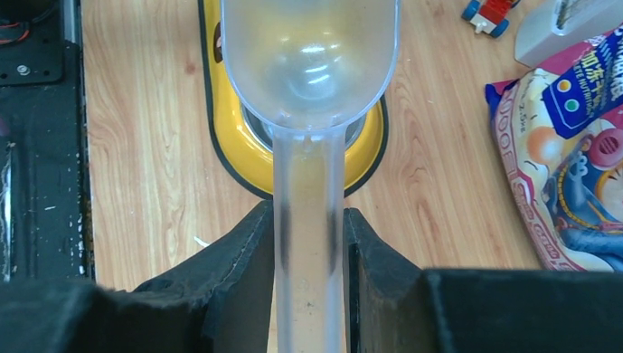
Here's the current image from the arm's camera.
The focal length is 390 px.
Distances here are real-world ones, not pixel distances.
**Calculate the distance from pixel column 592, row 34 to pixel column 426, row 32. Tell me briefly.**
Estimated: 20.2 centimetres.

**How far away from the viewer does pixel column 434, row 174 sit? Tell me briefly.**
47.5 centimetres or so.

**How far are pixel column 445, row 233 and pixel column 122, row 4 from each other? Answer in a sentence.**
They're about 47.7 centimetres apart.

**distance from camera to pixel column 426, row 32? Tell me briefly.**
Roughly 52.7 centimetres.

**What is the distance between the camera and pixel column 579, row 15? Tell me briefly.**
About 45.8 centimetres.

